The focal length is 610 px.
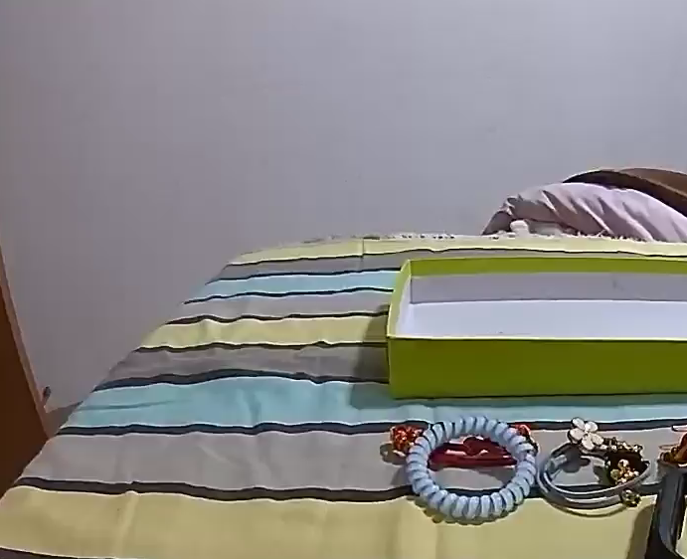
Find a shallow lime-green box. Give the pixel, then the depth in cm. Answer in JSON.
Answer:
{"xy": [623, 368], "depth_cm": 29.2}

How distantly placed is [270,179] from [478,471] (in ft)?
4.131

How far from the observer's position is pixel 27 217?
1.270 metres

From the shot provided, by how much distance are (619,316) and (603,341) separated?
4.81 inches

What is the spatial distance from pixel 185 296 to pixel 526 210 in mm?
864

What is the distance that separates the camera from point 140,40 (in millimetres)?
1249

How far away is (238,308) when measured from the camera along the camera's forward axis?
48.7 cm

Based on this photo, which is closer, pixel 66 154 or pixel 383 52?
pixel 66 154

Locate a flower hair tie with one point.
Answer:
[589, 470]

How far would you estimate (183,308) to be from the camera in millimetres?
501

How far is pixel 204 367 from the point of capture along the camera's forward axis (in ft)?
1.240

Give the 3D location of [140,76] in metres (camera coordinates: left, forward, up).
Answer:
(0.471, 1.273, 0.465)

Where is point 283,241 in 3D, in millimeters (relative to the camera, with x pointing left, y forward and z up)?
(148, 1496, 96)

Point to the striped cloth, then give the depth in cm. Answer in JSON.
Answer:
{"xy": [226, 525], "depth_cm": 23.7}

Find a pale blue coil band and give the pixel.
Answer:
(471,477)

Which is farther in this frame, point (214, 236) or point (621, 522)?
point (214, 236)

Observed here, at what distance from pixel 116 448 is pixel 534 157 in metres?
1.572

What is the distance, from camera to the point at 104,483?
276 millimetres

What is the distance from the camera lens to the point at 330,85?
142.7 cm

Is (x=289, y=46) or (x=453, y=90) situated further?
(x=453, y=90)

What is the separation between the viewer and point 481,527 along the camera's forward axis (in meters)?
0.217
